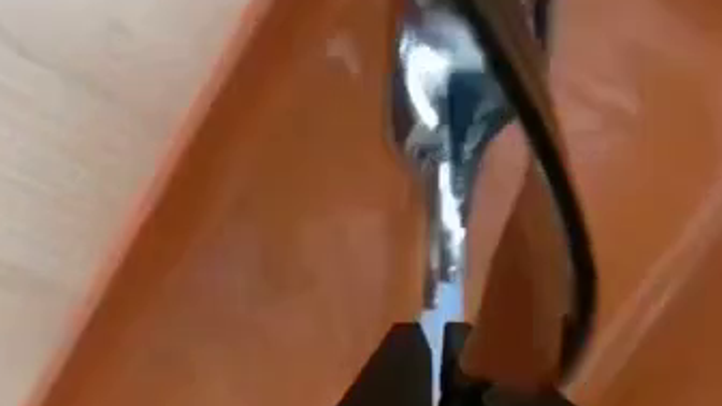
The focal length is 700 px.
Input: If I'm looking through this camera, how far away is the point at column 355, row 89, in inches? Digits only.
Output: 6.3
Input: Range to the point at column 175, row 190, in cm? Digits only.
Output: 16.0
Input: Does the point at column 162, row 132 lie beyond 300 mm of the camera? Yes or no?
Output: No.
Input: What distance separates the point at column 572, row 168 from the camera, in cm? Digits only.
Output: 16.9
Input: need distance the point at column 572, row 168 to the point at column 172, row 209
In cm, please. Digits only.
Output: 9.5
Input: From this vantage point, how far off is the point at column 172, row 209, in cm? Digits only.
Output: 16.1
